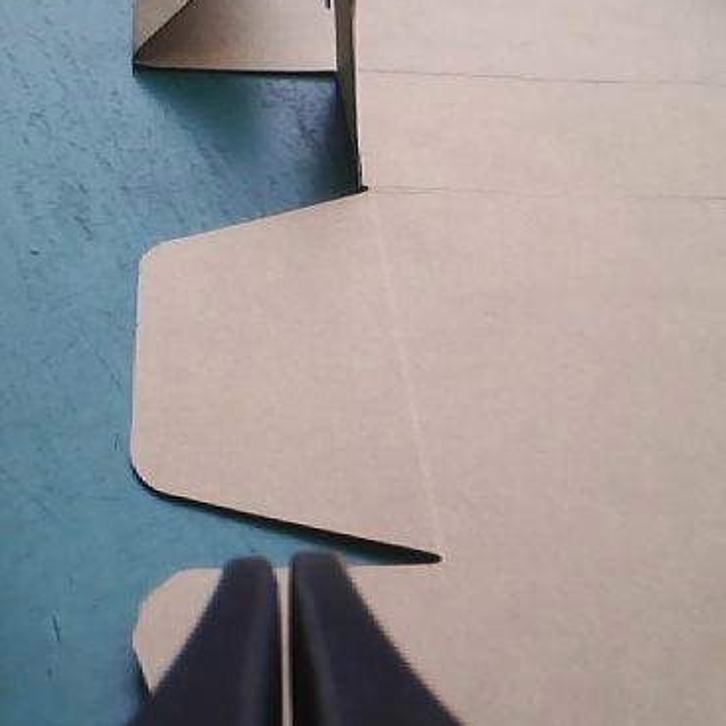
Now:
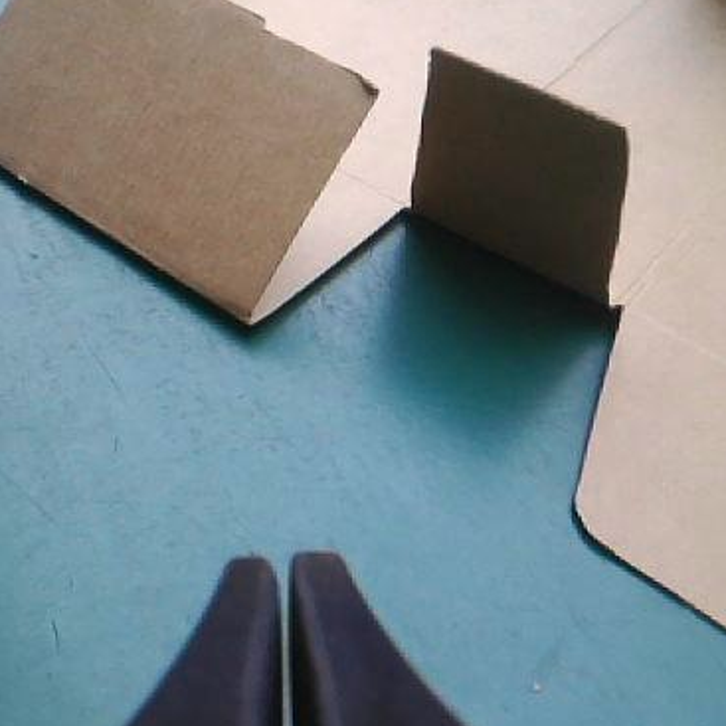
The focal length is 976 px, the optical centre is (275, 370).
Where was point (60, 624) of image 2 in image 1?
[60, 621]
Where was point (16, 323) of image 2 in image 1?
[17, 320]
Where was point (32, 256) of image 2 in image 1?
[32, 252]
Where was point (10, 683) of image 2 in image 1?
[11, 680]
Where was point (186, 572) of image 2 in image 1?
[187, 569]
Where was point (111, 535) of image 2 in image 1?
[112, 531]
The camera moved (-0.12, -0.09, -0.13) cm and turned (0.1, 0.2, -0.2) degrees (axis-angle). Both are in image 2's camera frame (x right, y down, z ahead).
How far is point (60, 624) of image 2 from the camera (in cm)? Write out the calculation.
In image 1: (60, 621)
Lens distortion: small
Without the rotation = (60, 621) rotated by (-0.1, -0.2, 0.2) degrees = (55, 622)
Disparity in x = 55 - 60 = -5 px, too small to triangulate
Depth ≈ 28.9 cm
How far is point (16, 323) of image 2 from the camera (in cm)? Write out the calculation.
In image 1: (17, 320)
Lens distortion: small
Without the rotation = (17, 320) rotated by (-0.1, -0.2, 0.2) degrees = (14, 321)
Disparity in x = 14 - 16 = -2 px, too small to triangulate
Depth ≈ 36.9 cm
